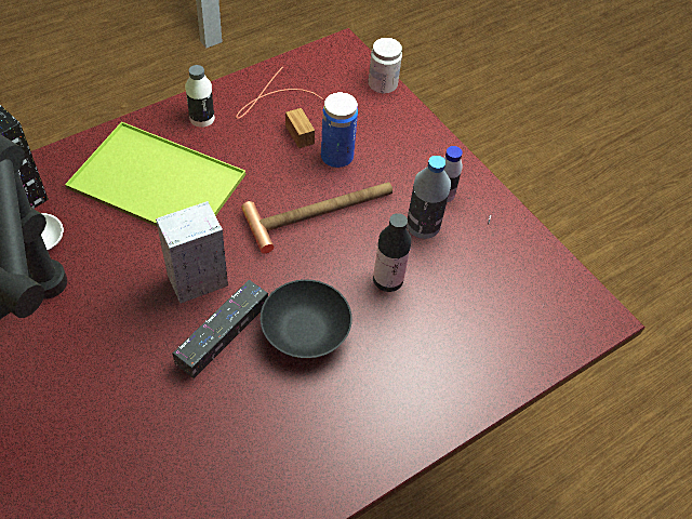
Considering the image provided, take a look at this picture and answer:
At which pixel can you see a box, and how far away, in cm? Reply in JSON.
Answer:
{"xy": [193, 251], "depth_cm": 135.5}

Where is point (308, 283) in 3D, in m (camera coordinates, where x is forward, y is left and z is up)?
(1.452, 0.066, -0.043)

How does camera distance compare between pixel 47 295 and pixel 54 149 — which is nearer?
pixel 47 295

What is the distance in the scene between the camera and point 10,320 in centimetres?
141.5

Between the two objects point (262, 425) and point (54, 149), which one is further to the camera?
point (54, 149)

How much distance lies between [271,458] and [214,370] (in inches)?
7.36

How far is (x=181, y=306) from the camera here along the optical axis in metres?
1.452

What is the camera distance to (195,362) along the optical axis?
1344 millimetres

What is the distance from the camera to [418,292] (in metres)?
1.499

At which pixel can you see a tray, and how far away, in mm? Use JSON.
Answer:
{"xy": [152, 175], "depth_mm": 1621}

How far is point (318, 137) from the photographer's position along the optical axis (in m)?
1.712

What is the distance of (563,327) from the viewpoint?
147.3 centimetres

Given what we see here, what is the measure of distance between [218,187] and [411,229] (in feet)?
1.276

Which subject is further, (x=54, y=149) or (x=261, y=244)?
(x=54, y=149)

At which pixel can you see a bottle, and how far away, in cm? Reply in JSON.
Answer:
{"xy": [428, 199], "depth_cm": 147.9}

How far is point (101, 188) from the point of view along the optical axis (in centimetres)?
159.4

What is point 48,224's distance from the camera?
152.8 centimetres

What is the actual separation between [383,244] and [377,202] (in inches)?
9.25

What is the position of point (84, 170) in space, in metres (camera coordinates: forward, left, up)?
(1.619, 0.519, 0.177)

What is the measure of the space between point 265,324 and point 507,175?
1.637m
